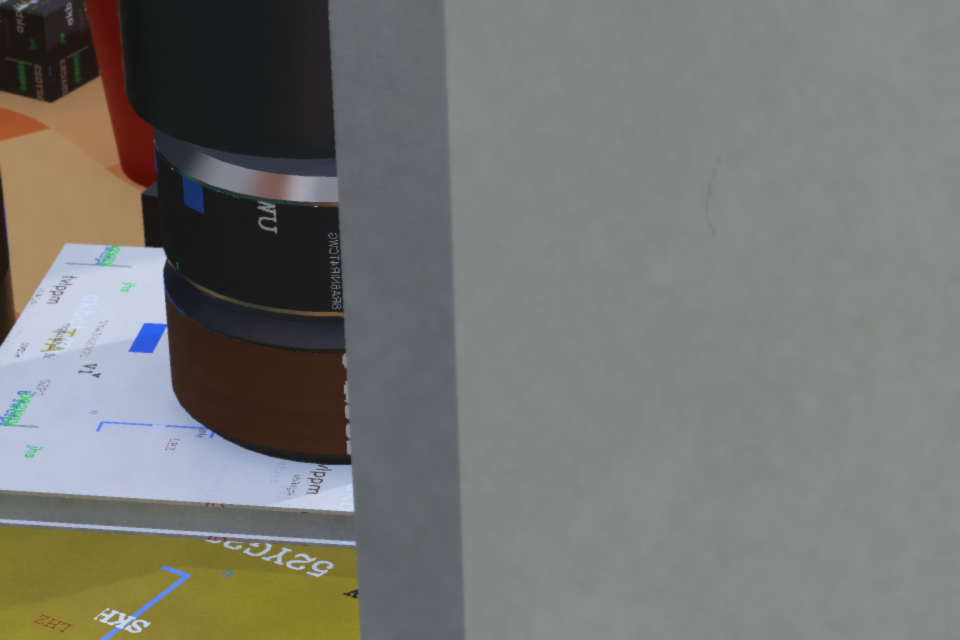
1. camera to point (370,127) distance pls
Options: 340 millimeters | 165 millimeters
340 millimeters
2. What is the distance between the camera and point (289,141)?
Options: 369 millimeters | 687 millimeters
687 millimeters
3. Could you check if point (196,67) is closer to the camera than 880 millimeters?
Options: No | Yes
Yes
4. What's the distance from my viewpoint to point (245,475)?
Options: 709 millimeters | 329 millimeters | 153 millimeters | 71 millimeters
709 millimeters
